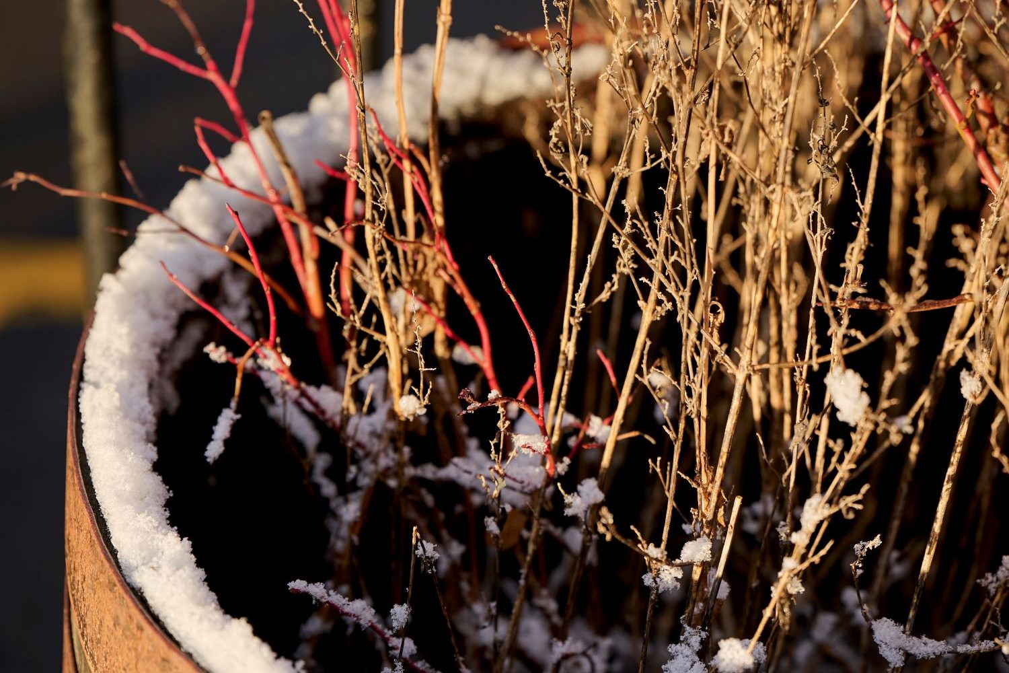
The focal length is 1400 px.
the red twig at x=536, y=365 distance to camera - 32.8 in
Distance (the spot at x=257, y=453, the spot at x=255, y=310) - 4.4 in
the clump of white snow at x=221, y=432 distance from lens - 38.2 in
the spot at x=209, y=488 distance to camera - 40.3 in
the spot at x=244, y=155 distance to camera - 43.7 in
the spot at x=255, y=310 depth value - 42.3 in
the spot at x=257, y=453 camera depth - 42.7 in
